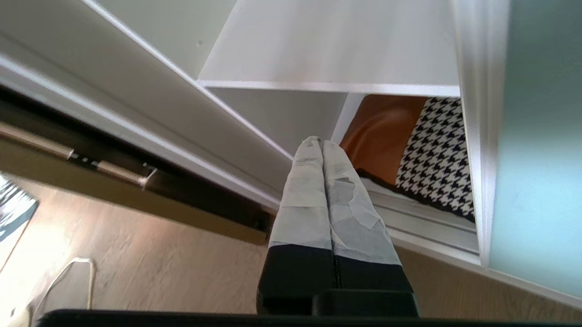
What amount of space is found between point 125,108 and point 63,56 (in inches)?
3.79

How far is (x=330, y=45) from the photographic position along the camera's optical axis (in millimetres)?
340

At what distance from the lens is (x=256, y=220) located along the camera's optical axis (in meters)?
0.935

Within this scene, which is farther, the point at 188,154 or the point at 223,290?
the point at 223,290

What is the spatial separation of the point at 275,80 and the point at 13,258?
2460 mm

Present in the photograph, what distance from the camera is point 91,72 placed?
0.395 m

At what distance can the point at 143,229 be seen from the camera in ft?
4.210

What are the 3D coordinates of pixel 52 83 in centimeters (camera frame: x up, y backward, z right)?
(10.2, -36.8, -30.6)

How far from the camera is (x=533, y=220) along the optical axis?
26.9 cm

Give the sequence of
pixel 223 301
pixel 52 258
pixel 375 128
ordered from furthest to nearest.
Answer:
pixel 52 258
pixel 223 301
pixel 375 128

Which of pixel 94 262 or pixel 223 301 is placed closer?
pixel 223 301

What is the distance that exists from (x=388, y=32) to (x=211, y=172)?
46.3 cm

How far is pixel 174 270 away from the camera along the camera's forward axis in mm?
1092

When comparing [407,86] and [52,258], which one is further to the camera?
[52,258]

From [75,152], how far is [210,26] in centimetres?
32.4

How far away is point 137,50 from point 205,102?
0.461ft

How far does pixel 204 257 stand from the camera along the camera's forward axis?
1041mm

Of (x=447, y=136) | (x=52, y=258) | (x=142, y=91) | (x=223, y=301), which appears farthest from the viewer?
(x=52, y=258)

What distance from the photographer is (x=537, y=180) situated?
203 mm

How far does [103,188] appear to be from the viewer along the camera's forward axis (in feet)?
1.772

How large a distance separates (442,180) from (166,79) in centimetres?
52.5

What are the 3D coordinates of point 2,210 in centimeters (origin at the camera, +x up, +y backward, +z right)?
(-35.9, -222.5, -223.0)

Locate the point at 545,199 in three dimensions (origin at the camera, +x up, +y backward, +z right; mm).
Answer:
(-28, -225, 197)
